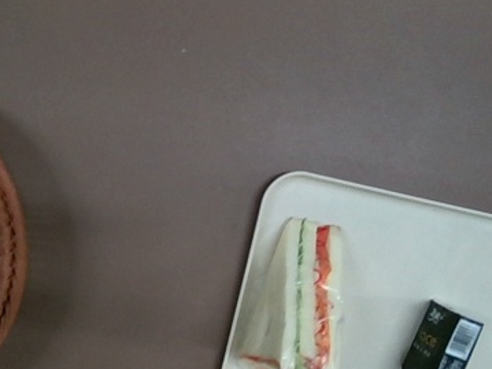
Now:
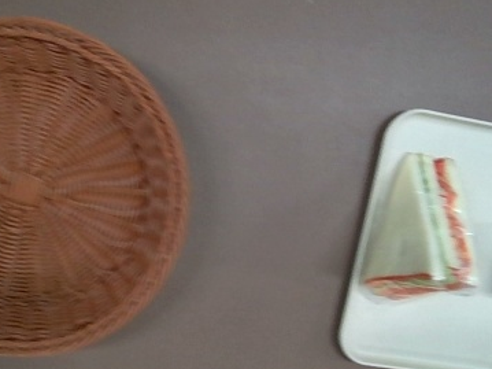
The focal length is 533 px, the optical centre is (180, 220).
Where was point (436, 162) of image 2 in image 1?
[320, 230]
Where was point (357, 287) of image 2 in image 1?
[232, 361]
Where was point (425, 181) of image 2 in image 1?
[300, 252]
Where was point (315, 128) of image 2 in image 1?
[188, 187]
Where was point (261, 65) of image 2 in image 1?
[128, 117]
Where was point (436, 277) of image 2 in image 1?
[284, 367]
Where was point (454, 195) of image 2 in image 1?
[328, 270]
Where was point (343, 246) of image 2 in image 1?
[218, 315]
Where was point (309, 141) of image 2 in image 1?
[180, 201]
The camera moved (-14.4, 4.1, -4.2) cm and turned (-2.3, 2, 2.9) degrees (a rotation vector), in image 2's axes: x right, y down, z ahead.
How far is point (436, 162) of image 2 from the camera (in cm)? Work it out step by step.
Match in image 1: (320, 230)
Lens distortion: small
With the camera's turn undone = (320, 230) rotated by (2.3, -2, -2.9) degrees = (300, 202)
Shift in x = 300 − 436 = -136 px
Pixels from centre = 300 − 180 = 120 px
Depth = (focal length × move right − pixels from centre × move ahead) ÷ shift = (533 × (-14.4) − 120 × (-4.2)) ÷ (-136) = (-7675.2 − (-504)) ÷ (-136) = -7171.2 ÷ (-136) = 52.7 cm
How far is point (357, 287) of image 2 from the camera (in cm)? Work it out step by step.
Match in image 1: (232, 361)
Lens distortion: small
With the camera's turn undone = (232, 361) rotated by (2.3, -2, -2.9) degrees = (219, 336)
Shift in x = 219 − 357 = -138 px
Pixels from centre = 219 − 180 = 39 px
Depth = (focal length × move right − pixels from centre × move ahead) ÷ shift = (533 × (-14.4) − 39 × (-4.2)) ÷ (-138) = (-7675.2 − (-163.8)) ÷ (-138) = -7511.4 ÷ (-138) = 54.4 cm
